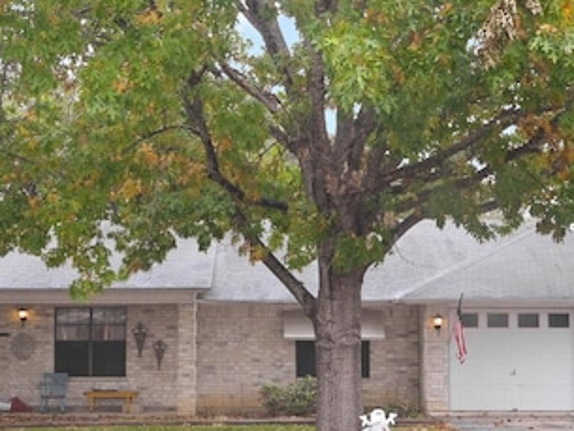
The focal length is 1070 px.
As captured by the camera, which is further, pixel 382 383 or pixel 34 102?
pixel 382 383

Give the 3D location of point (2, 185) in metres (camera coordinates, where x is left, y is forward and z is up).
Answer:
(3.71, 13.71, 0.40)

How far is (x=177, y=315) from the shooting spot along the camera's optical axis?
22.2 meters

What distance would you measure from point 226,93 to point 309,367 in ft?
32.7

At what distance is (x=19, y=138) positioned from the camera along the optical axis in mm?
14130

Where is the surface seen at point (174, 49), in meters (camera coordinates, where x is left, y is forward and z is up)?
(1.19, 11.23, 1.75)

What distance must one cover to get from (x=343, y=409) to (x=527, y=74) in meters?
6.09

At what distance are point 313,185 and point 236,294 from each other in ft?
24.5

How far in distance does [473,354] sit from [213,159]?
10.3 meters

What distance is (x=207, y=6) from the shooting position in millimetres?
12609

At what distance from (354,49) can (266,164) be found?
7803 mm

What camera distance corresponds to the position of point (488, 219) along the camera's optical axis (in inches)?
1180

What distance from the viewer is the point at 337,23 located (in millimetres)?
10791

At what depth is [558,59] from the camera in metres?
9.69

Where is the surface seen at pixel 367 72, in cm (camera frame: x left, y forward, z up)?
(-74, 993, 132)

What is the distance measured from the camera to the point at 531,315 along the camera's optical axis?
74.7 ft

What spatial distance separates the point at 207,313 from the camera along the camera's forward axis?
22.6 meters

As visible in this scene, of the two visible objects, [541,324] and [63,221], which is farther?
[541,324]

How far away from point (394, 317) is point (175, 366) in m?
4.74

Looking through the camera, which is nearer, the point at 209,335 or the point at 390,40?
the point at 390,40

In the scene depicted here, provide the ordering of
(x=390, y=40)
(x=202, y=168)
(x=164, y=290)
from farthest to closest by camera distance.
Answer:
(x=164, y=290), (x=202, y=168), (x=390, y=40)

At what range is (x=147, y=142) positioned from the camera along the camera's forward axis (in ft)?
47.1

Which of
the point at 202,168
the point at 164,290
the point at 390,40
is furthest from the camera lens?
the point at 164,290
